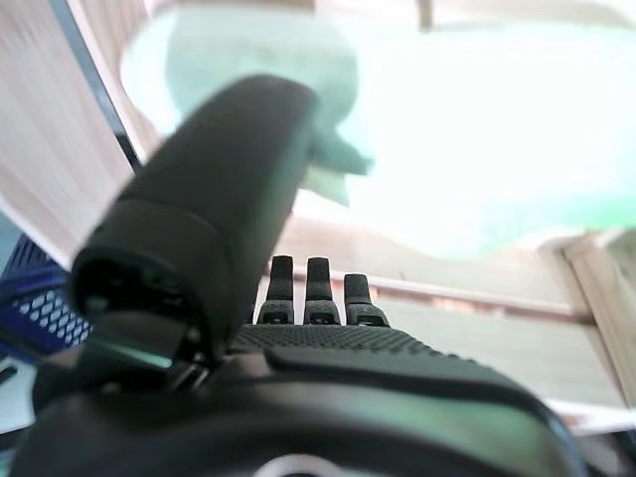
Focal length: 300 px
estimated 3D distance, the surface at x=530, y=246 to the surface at x=20, y=254 = 61.6 centimeters
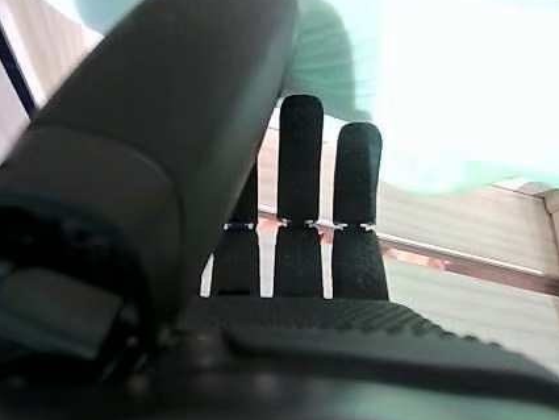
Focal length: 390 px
estimated 3D distance, the surface at x=71, y=52 to the surface at x=408, y=198 = 24.0 centimeters
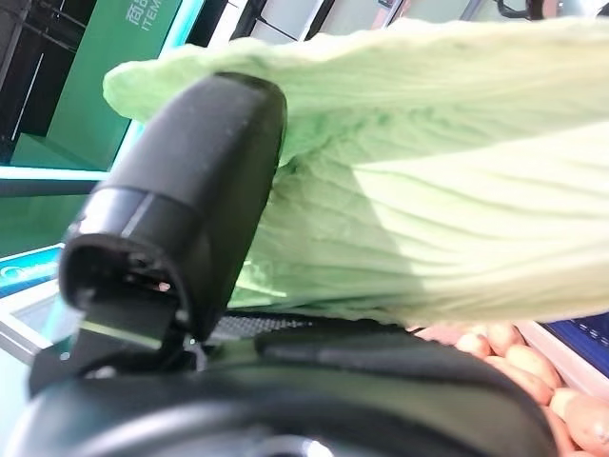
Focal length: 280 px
estimated 3D distance, the surface at x=499, y=352 to the surface at x=549, y=406 = 14.6 centimeters
